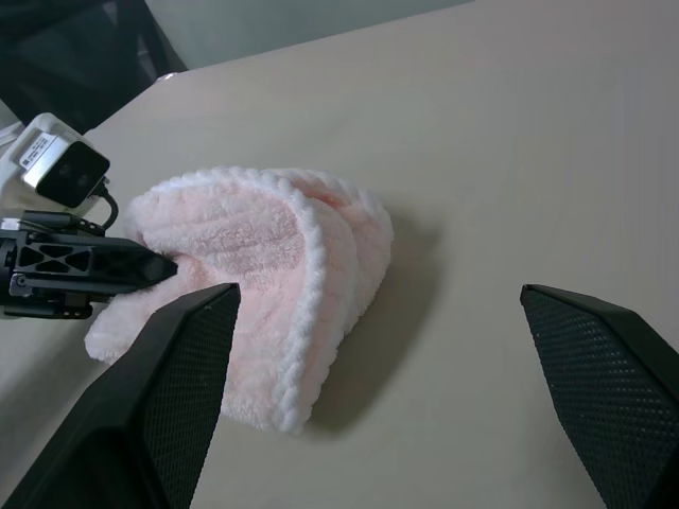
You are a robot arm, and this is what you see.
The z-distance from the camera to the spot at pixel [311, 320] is 16.8 cm.
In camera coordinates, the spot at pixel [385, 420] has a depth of 16.7 cm.
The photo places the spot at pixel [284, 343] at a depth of 17.3 cm.
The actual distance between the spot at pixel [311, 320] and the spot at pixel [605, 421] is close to 11.1 cm.
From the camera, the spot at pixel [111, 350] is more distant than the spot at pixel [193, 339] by 15.3 cm.
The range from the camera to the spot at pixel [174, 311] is 8.0 cm.
